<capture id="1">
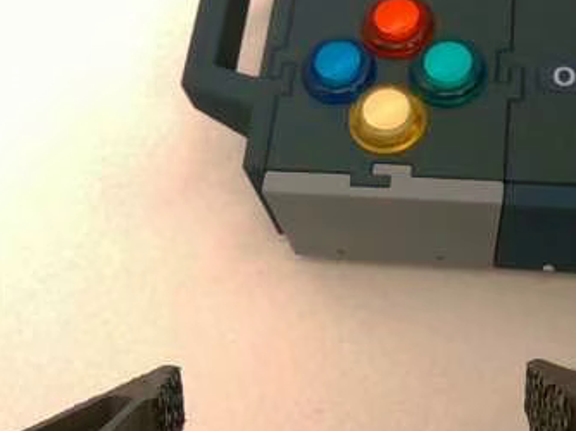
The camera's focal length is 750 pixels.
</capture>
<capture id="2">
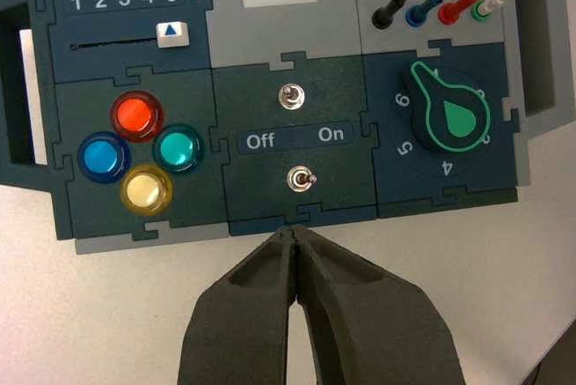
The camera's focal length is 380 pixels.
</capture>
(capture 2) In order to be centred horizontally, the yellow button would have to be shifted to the right.
